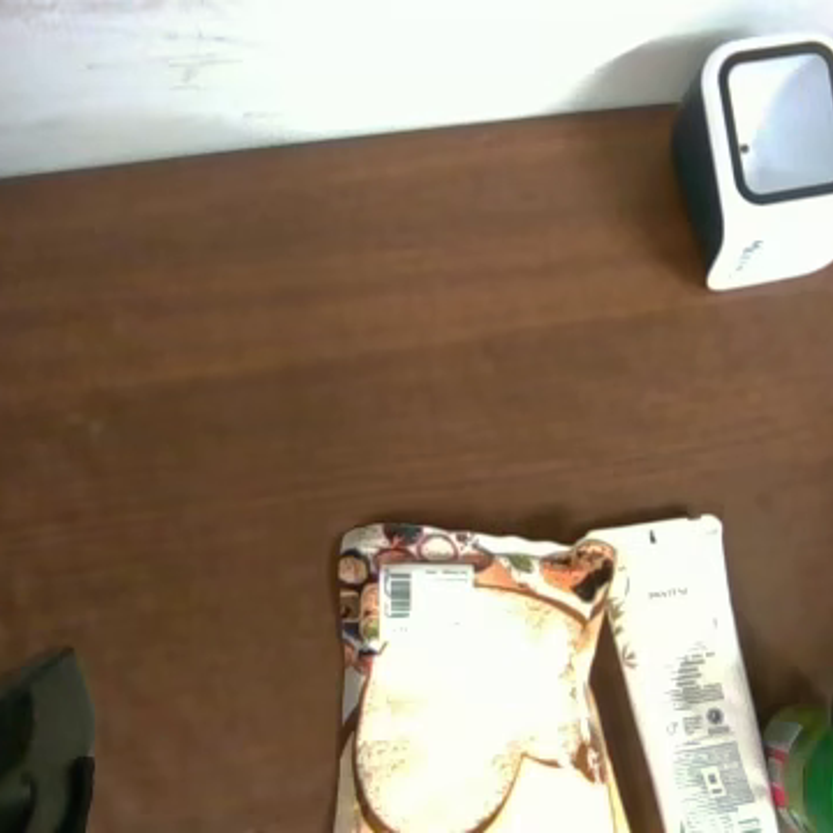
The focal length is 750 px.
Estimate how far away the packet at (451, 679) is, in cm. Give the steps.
Actual size ≈ 12.6 cm
Edge pixels: (345, 679), (586, 679)
Size in the image = 586 − 345 = 241 px
Depth = focal length × actual size / size in the image = 750 × 12.6 / 241 = 39.2 cm
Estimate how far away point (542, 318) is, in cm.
46.6
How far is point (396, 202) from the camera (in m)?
0.48
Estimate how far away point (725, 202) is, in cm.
42.1
